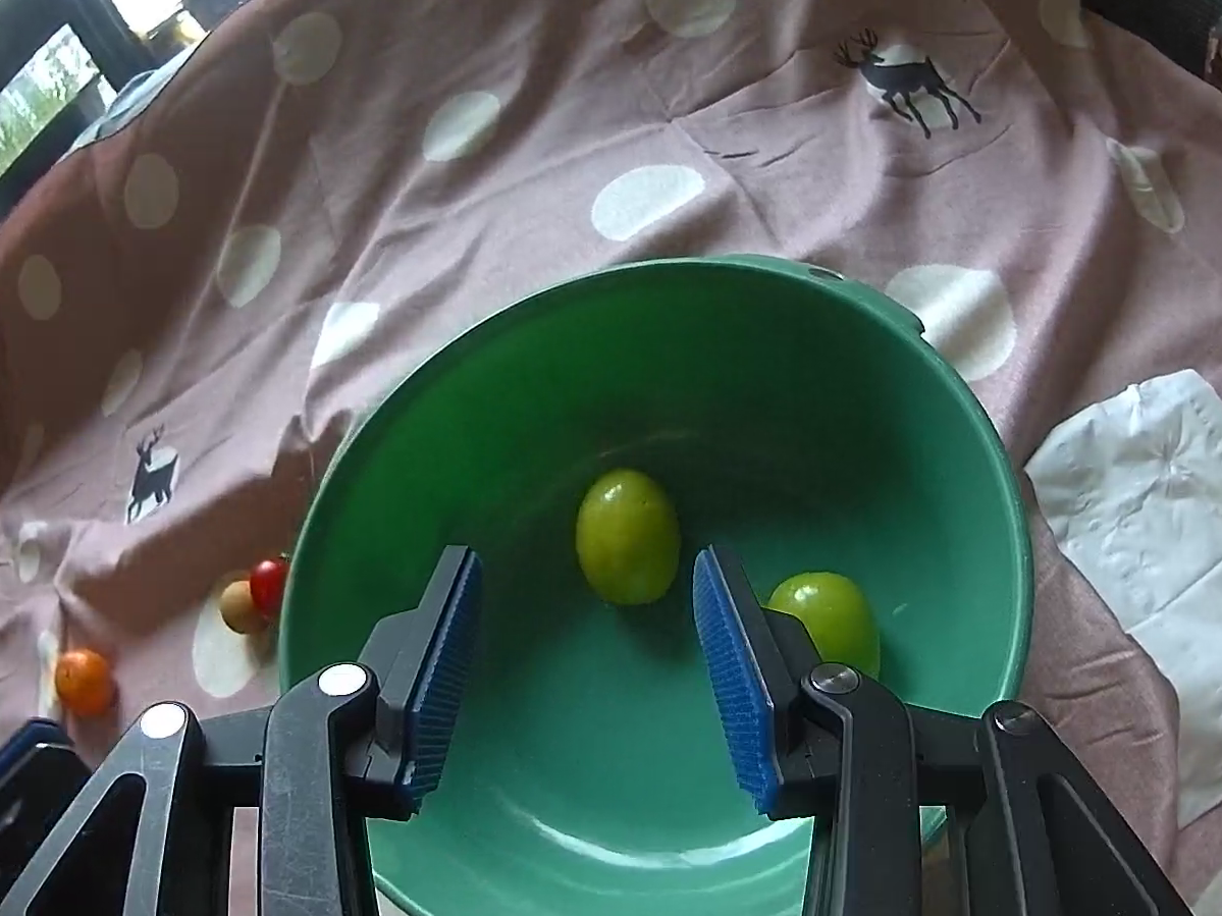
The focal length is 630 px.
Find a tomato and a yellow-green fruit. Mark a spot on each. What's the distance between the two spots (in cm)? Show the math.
Tomato: pixel (271, 572), depth: about 25.5 cm
Yellow-green fruit: pixel (628, 539), depth: about 19.7 cm
Offset across the image: about 16.3 cm
Depth offset = 25.5 - 19.7 = 5.8 cm
Straight-line distance = sqrt(offset across the image^2 + depth offset^2) = sqrt(16.3^2 + 5.8^2) = 17.3 cm
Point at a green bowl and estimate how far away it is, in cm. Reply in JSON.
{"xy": [588, 839], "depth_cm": 16.5}
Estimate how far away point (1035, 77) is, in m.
0.30
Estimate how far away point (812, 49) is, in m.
0.35
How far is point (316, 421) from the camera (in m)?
0.28
